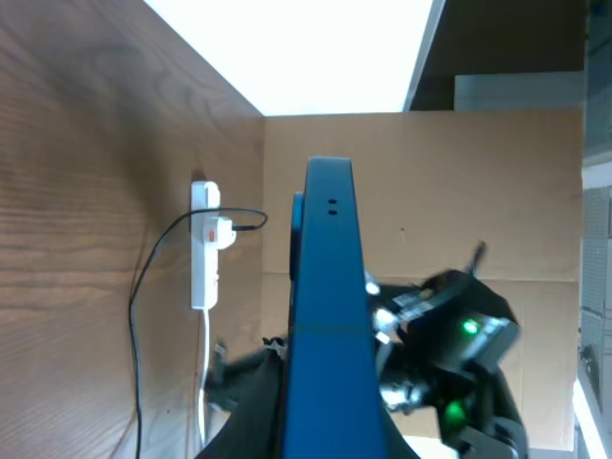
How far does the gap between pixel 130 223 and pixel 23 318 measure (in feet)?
0.56

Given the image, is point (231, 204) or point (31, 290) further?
point (231, 204)

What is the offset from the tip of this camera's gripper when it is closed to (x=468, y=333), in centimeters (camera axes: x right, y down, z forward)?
(11.7, 4.2, 20.3)

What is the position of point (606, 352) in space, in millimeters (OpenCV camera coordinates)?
(2242, 919, 3001)

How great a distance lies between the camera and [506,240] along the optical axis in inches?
37.33

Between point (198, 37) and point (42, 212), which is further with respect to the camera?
point (198, 37)

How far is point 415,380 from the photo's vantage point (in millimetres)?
323

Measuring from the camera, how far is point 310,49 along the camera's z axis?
66.8cm

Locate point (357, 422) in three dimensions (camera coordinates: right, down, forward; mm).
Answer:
(8, 29, 62)

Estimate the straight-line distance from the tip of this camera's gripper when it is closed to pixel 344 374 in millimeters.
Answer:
28

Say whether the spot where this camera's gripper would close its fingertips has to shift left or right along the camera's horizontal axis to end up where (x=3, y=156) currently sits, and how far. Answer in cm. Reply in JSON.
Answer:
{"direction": "left", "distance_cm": 23.6}

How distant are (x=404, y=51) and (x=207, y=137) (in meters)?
0.36

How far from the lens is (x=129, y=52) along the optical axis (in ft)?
1.59

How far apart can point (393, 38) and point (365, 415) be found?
0.67m

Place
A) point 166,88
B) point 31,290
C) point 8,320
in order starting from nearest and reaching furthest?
point 8,320
point 31,290
point 166,88

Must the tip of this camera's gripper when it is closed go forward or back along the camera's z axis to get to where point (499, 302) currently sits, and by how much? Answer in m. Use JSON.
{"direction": "forward", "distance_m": 0.228}

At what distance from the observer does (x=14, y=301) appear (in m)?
0.34

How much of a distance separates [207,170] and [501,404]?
565 millimetres

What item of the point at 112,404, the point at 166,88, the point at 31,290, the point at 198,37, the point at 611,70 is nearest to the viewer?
the point at 31,290

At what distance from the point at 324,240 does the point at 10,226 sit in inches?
13.16

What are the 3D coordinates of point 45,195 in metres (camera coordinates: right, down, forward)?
(-0.228, -0.030, 0.366)

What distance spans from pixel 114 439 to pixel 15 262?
0.25 metres

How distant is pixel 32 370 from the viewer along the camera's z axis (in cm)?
35.6

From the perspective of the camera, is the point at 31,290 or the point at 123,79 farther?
the point at 123,79

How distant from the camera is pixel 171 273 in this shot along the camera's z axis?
60.0cm

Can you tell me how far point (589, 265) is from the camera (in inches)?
121.17

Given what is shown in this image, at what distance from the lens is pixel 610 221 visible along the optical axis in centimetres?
299.6
